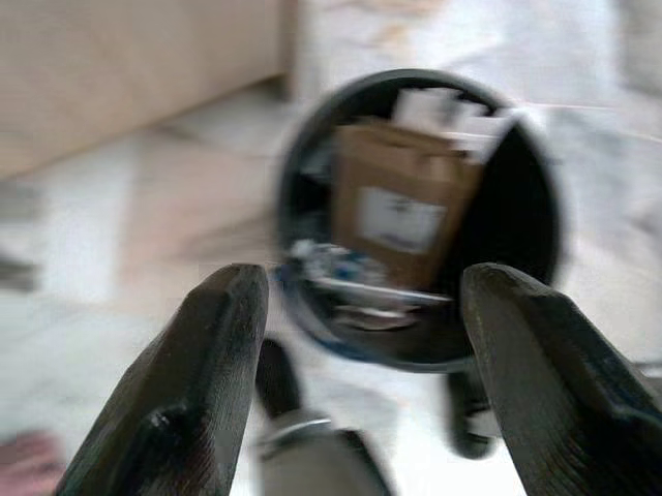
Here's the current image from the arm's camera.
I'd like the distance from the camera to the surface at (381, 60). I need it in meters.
0.735 m.

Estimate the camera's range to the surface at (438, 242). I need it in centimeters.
51.6 cm.

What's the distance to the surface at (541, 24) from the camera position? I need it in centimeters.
80.5 cm.

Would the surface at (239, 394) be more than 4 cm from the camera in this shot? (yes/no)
Yes.

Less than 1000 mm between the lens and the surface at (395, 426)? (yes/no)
Yes.

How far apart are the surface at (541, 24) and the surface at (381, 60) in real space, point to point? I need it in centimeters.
34.4 cm.

